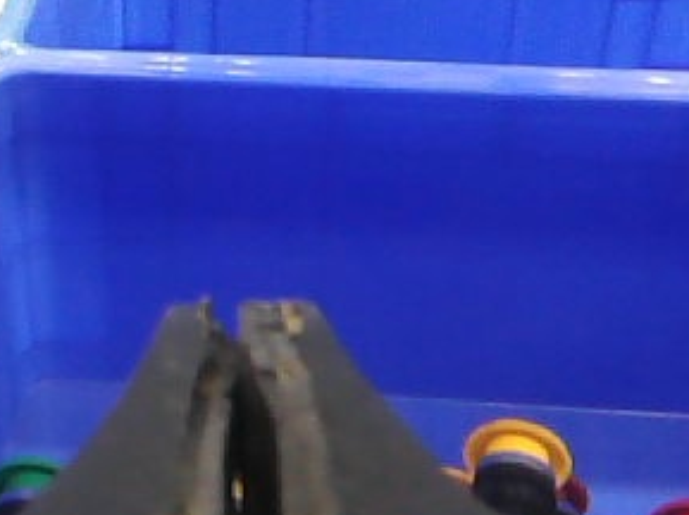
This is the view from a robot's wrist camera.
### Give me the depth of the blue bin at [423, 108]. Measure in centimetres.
Approximately 45.6 centimetres

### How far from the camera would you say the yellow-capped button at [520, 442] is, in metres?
Approximately 0.447 metres

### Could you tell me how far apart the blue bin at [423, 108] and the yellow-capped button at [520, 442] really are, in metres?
Approximately 0.128 metres

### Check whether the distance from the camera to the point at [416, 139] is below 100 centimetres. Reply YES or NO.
YES

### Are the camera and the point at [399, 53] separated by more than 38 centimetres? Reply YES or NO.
YES

